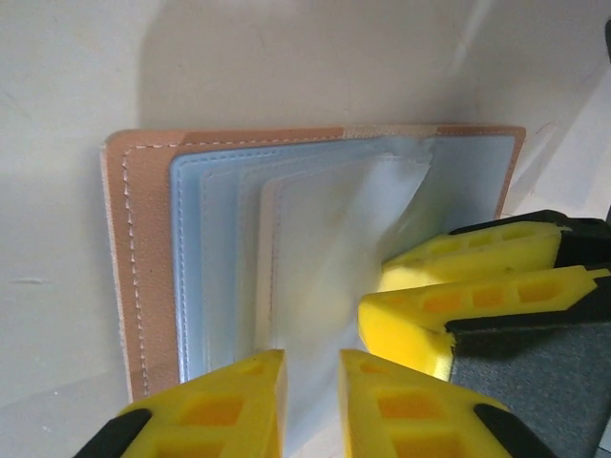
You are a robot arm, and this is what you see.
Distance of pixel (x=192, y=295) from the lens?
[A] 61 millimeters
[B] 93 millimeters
[B]
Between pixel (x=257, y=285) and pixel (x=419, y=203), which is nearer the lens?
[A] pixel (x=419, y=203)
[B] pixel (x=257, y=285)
[B]
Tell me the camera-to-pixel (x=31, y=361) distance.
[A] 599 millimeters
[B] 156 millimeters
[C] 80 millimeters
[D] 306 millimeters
[C]
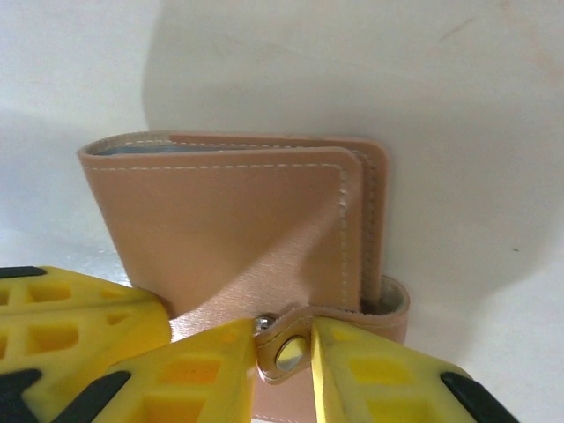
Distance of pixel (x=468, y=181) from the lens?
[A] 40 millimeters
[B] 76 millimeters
[B]
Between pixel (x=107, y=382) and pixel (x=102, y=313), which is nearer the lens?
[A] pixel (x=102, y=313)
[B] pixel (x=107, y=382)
[B]
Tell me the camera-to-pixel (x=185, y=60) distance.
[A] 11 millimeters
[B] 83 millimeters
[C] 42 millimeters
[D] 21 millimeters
[B]
